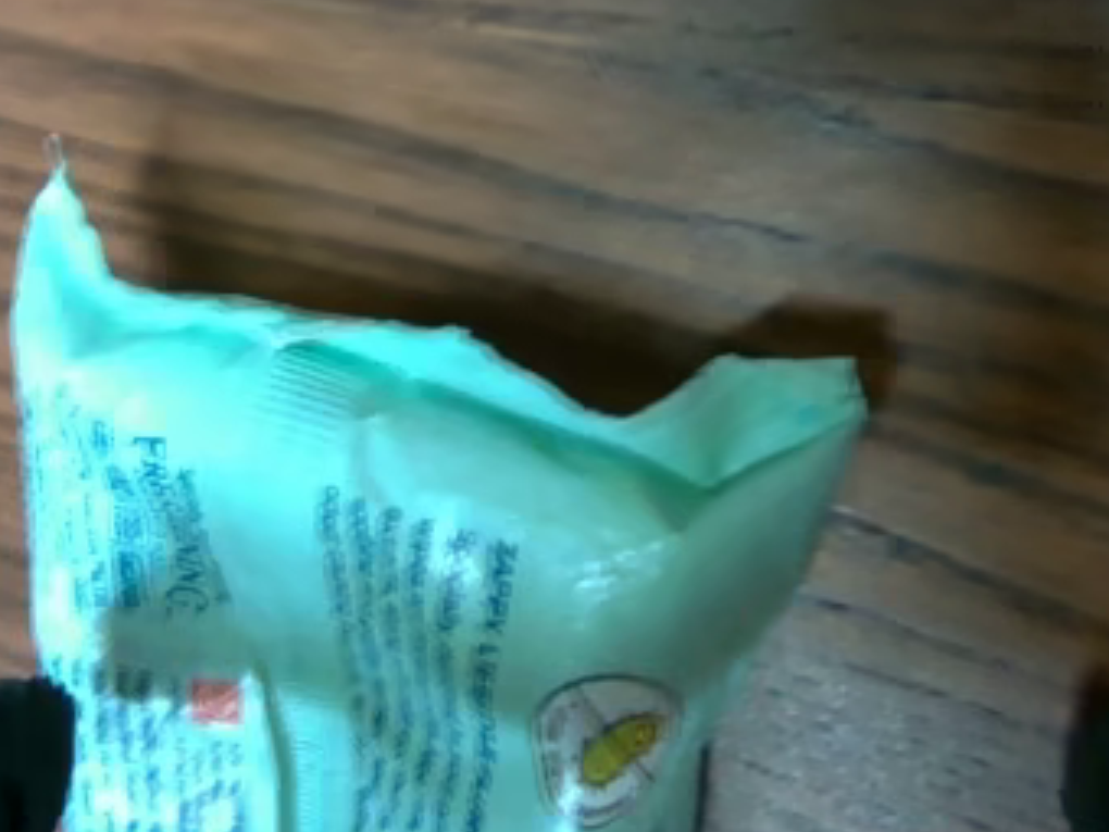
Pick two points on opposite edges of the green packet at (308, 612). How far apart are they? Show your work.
True size ≈ 6.6 cm
Endpoints: (34, 546), (722, 713)
Size in pixels = √((722 − 34)² + (713 − 546)²) = 708 px
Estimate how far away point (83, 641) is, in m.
0.101
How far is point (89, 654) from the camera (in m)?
0.101
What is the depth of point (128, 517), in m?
0.094
